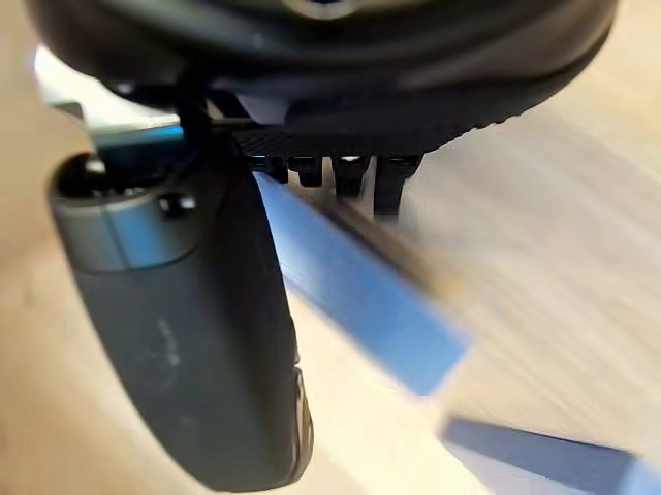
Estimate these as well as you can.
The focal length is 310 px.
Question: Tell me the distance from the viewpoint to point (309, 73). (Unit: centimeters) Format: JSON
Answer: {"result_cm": 4.5}

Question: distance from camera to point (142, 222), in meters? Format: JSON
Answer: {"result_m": 0.046}

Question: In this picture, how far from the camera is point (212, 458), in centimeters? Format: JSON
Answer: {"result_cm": 6.9}

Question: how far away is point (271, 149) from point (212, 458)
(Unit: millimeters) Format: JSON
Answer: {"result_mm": 71}

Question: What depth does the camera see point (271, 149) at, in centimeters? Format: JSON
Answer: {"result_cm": 7.2}

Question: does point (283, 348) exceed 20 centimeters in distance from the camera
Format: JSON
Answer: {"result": false}

